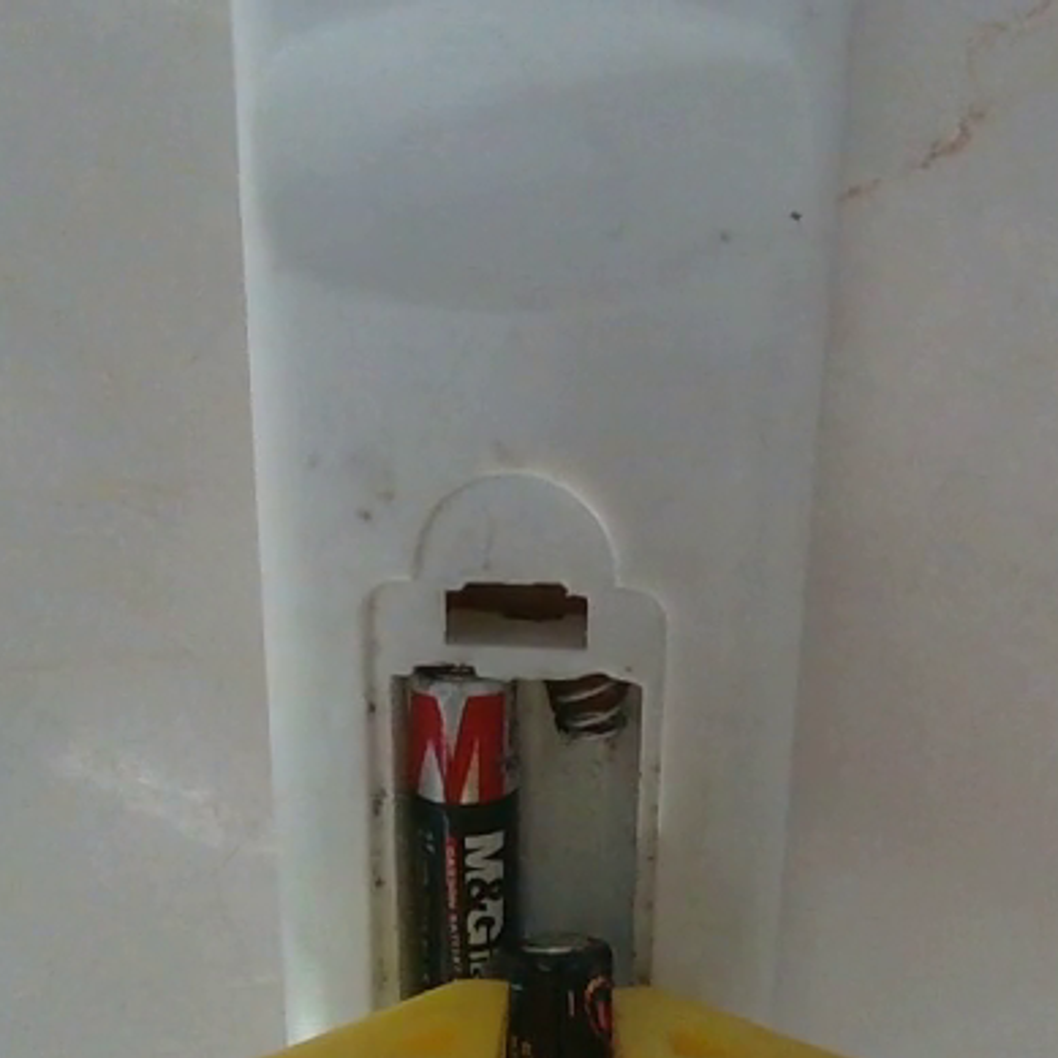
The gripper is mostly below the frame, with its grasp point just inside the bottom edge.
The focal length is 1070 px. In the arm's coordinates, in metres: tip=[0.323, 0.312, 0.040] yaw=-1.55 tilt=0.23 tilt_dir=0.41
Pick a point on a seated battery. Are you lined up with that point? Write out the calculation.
Seated battery: at (458, 817)
Going straight down, the gripper lands at: (564, 1034)
Offset right in the image ≈ -0.010 m
Offset up in the image ≈ 0.018 m
Image right, in the arm's axes = (cos(yaw), sin(yaw)) = (cos(-1.55), sin(-1.55)) = (0.021, -1.000)
Image up, in the arm's axes = (-sin(yaw), cos(yaw)) = (1.000, 0.021)
Move = offset right × image right + offset up × image up = -0.010 × (0.021, -1.000) + 0.018 × (1.000, 0.021) = (0.018, 0.010) m
Goal = tip + move = (0.323, 0.312) + (0.018, 0.010) = (0.341, 0.322) m
Length of the move = √(0.018² + 0.010²) = 0.021 m
Lined up (within 0.02 m)? 0.021 ≥ 0.02, so no
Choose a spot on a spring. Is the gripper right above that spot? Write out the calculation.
Spring: at (588, 708)
Going straight down, the gripper lands at: (564, 1034)
Offset right in the image ≈ 0.002 m
Offset up in the image ≈ 0.028 m
Image right, in the arm's axes = (cos(yaw), sin(yaw)) = (cos(-1.55), sin(-1.55)) = (0.021, -1.000)
Image up, in the arm's axes = (-sin(yaw), cos(yaw)) = (1.000, 0.021)
Move = offset right × image right + offset up × image up = 0.002 × (0.021, -1.000) + 0.028 × (1.000, 0.021) = (0.028, -0.001) m
Goal = tip + move = (0.323, 0.312) + (0.028, -0.001) = (0.351, 0.311) m
Length of the move = √(0.028² + (-0.001)²) = 0.028 m
Lined up (within 0.02 m)? 0.028 ≥ 0.02, so no
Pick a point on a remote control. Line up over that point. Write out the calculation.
Remote control: at (529, 327)
Going straight down, the gripper lands at: (564, 1034)
Offset right in the image ≈ -0.004 m
Offset up in the image ≈ 0.059 m
Image right, in the arm's axes = (cos(yaw), sin(yaw)) = (cos(-1.55), sin(-1.55)) = (0.021, -1.000)
Image up, in the arm's axes = (-sin(yaw), cos(yaw)) = (1.000, 0.021)
Move = offset right × image right + offset up × image up = -0.004 × (0.021, -1.000) + 0.059 × (1.000, 0.021) = (0.059, 0.005) m
Goal = tip + move = (0.323, 0.312) + (0.059, 0.005) = (0.382, 0.317) m
Length of the move = √(0.059² + 0.005²) = 0.059 m
Lined up already (within 0.02 m)? 0.059 ≥ 0.02, so no
